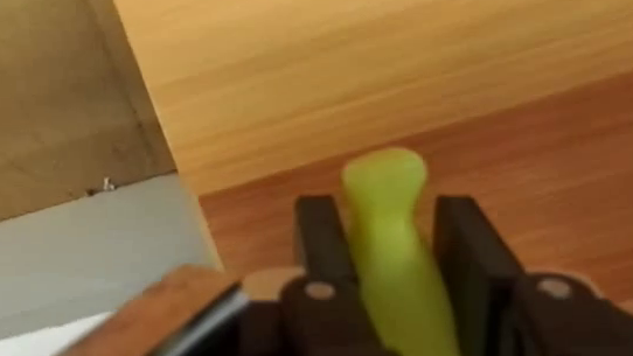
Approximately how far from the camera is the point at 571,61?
0.20 meters

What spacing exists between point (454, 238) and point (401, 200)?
0.02 metres

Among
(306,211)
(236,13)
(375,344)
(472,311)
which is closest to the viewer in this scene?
(375,344)

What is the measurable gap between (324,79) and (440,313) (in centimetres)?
6.8

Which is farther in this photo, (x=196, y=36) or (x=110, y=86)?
(x=110, y=86)

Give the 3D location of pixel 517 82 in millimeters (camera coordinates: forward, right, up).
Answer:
(197, 45, 22)

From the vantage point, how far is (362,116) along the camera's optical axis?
20.2cm

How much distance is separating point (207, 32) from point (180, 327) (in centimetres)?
9.9

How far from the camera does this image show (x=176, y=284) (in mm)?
124

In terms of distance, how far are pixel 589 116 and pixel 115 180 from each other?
183 mm

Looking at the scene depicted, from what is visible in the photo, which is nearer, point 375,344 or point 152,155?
point 375,344

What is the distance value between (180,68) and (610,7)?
0.10 meters

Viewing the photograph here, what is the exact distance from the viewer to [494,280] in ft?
0.44

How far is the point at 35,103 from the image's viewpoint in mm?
305

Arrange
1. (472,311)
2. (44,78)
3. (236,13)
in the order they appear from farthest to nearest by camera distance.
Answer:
(44,78) → (236,13) → (472,311)

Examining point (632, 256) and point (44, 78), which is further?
point (44, 78)

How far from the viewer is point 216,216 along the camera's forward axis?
0.21 meters

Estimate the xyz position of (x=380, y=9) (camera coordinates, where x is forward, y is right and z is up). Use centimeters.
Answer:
(19.2, 1.4, 3.8)

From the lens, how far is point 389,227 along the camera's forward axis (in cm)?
16.3

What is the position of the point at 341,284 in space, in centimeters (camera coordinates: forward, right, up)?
(12.9, 0.4, -1.6)

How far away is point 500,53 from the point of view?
19.5 centimetres

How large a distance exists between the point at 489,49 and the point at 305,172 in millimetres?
51

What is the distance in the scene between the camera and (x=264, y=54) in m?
0.20
